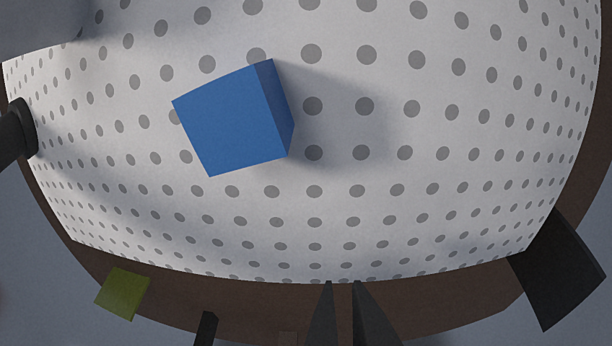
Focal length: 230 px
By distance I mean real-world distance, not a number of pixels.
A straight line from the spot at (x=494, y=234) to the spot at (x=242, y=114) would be 0.284 metres long.
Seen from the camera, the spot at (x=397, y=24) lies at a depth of 0.101 metres.
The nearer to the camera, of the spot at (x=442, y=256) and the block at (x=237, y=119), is the block at (x=237, y=119).
